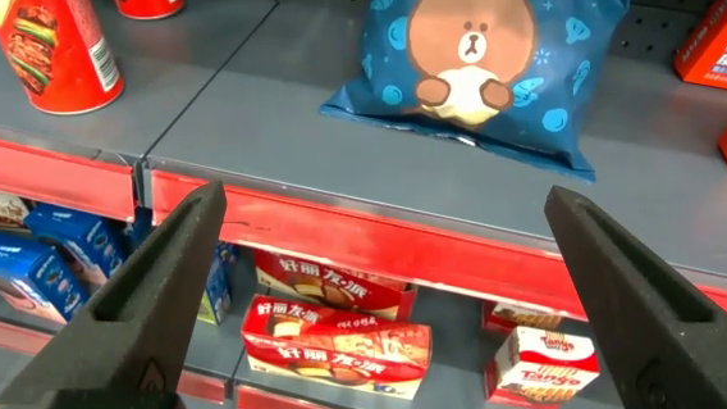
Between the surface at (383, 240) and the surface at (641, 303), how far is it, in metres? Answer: 0.183 metres
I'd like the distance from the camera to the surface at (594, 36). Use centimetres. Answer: 24.8 centimetres
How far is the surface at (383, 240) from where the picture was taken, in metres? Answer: 0.258 metres
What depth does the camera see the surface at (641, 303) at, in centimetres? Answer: 8.0 centimetres
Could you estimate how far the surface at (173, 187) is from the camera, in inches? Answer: 10.6 inches
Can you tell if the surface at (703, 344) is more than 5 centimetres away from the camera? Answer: yes
